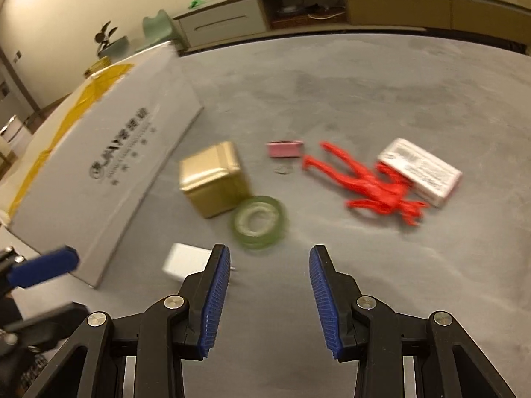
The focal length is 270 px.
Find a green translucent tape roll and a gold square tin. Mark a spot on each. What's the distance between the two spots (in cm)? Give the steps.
Green translucent tape roll: pixel (259, 221), depth ≈ 22.7 cm
Gold square tin: pixel (213, 179), depth ≈ 21.3 cm
Difference in the image plane ≈ 5.2 cm
Depth difference = 22.7 − 21.3 = 1.4 cm
Straight-line distance = √(difference in the image plane² + depth difference²) = √(5.2² + 1.4²) = 5.4 cm
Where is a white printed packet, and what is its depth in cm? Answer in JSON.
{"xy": [420, 170], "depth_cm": 19.4}
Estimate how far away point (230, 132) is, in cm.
32.8
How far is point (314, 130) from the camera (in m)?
0.286
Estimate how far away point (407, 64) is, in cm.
32.5
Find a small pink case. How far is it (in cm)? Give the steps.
Position in the image: (285, 149)
Edge pixels: (267, 149), (303, 149)
Size in pixels = 303 − 267 = 36 px
Physical size ≈ 3.7 cm
Distance from the camera = focal length × physical size / size in pixels = 270 × 3.7 / 36 = 27.8 cm
